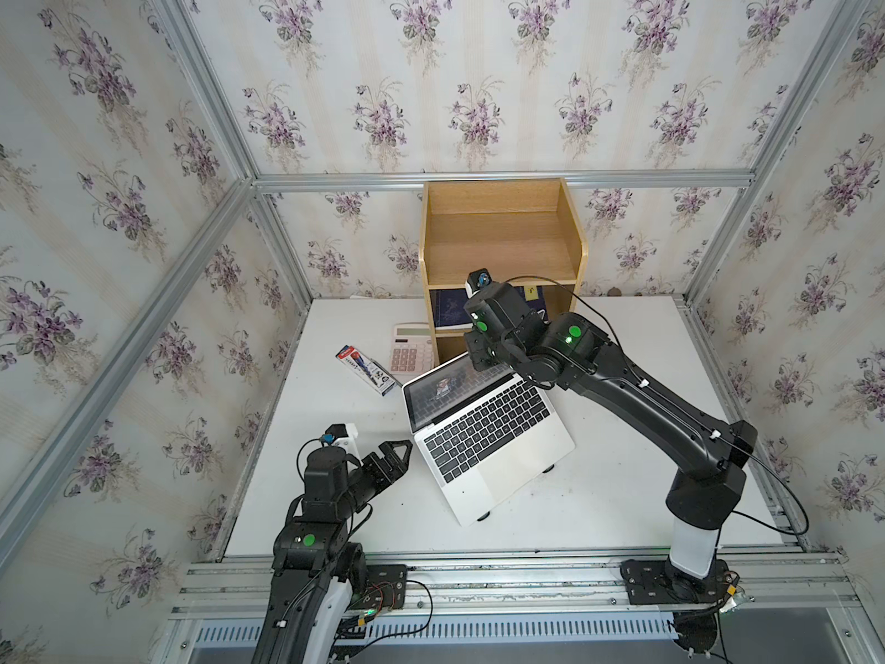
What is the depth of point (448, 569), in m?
0.776
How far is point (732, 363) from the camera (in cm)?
110.7
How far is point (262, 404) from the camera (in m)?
1.039
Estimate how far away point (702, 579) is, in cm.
62.5
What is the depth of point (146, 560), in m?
0.681
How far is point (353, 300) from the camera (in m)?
1.249
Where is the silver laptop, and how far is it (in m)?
(481, 436), 0.857 m
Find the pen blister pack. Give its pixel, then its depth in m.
(369, 369), 1.043 m
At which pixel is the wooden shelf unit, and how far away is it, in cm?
(529, 235), 91.8 cm
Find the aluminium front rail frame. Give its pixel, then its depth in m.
(574, 600), 0.739 m
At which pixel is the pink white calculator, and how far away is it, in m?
(411, 347), 1.075 m
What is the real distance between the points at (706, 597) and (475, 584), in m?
0.420
